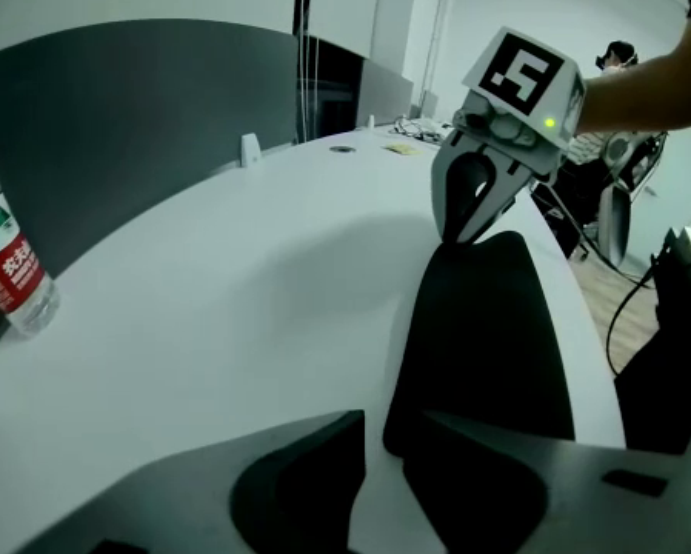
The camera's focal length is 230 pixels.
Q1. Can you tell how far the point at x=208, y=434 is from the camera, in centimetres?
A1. I'd estimate 10.6 centimetres.

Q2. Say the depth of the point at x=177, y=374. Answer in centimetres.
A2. Around 13.1 centimetres.

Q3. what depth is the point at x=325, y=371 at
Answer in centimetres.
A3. Looks like 13.8 centimetres.

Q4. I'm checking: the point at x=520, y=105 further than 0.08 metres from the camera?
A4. Yes.

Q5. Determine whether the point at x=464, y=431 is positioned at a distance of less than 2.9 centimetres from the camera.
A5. No.

